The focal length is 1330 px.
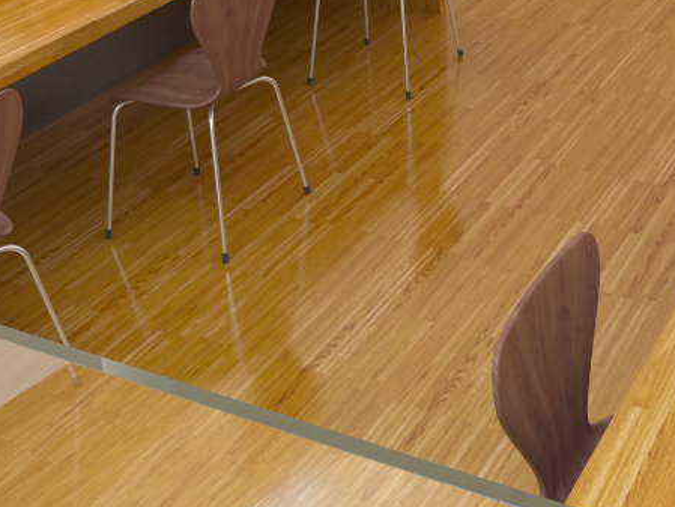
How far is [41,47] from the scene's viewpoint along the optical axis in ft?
10.0

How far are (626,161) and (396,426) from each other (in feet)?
4.46

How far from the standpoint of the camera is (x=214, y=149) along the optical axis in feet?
10.7

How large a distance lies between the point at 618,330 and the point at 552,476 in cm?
116

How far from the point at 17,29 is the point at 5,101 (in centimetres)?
66

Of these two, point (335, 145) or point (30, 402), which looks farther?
point (335, 145)

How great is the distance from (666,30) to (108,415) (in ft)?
11.5

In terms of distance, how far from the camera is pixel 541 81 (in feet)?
14.0

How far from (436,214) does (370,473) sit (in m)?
2.17

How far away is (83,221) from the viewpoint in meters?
3.62

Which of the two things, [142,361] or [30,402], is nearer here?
[30,402]

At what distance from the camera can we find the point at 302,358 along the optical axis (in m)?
2.95

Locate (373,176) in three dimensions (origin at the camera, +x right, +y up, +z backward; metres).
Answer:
(0.10, 0.22, -3.73)

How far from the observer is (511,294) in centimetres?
312

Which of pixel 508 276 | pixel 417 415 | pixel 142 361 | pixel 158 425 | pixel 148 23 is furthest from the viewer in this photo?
pixel 148 23

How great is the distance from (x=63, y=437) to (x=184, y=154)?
2.38 m

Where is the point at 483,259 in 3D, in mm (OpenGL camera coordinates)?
(360, -15, -3275)

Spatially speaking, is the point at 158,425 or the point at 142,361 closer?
the point at 158,425

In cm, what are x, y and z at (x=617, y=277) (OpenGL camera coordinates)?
(67, -6, -315)

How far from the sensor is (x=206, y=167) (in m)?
3.87

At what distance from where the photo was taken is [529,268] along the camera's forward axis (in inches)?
127

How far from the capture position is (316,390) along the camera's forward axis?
2.84 m

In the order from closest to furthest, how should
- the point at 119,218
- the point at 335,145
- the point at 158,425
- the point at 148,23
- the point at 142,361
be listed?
the point at 158,425 < the point at 142,361 < the point at 119,218 < the point at 335,145 < the point at 148,23
